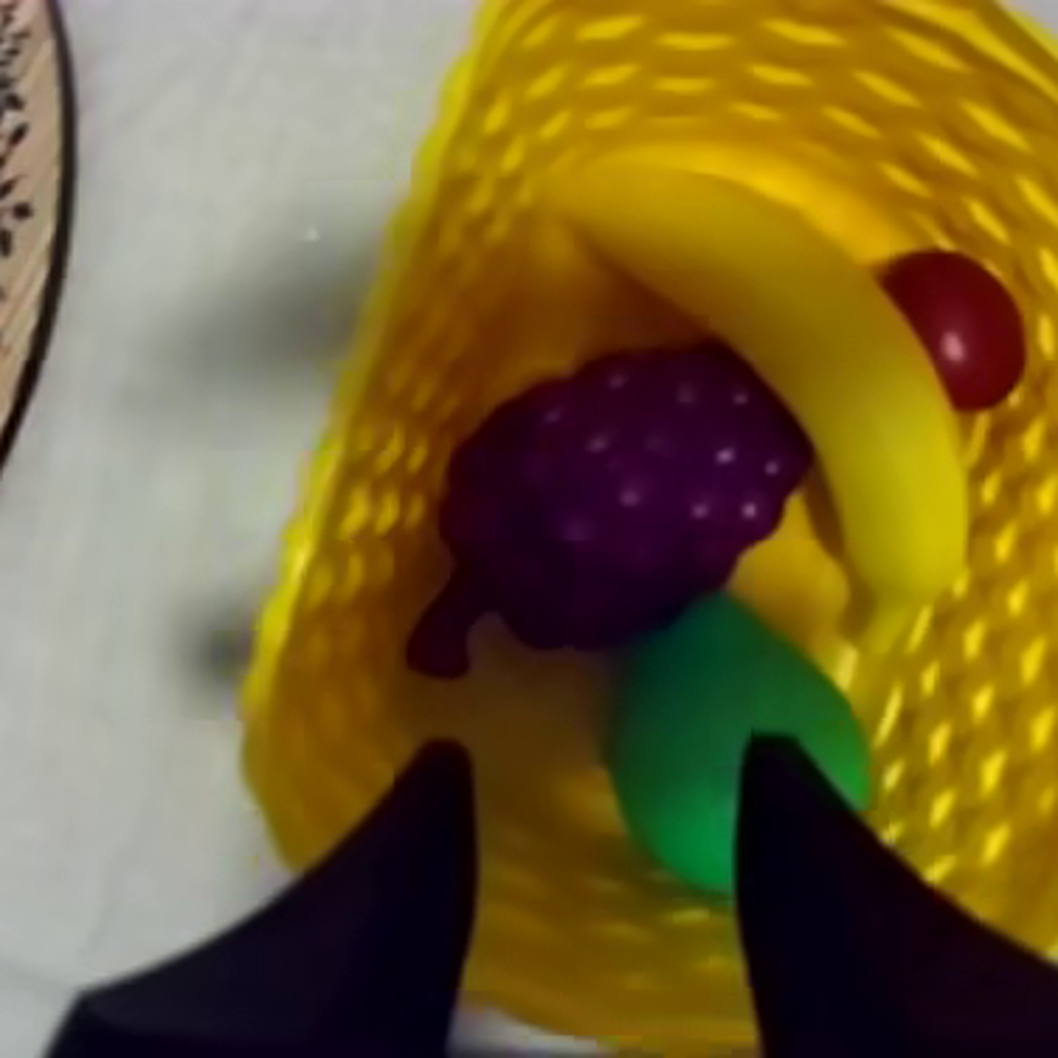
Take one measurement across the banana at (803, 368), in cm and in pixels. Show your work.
Real size ≈ 13.2 cm
Endpoints: (658, 158), (951, 582)
Apparent size = √((951 - 658)² + (582 - 158)²) = 515 px
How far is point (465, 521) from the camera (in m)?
0.25
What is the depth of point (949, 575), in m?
0.26
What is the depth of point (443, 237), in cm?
21.1
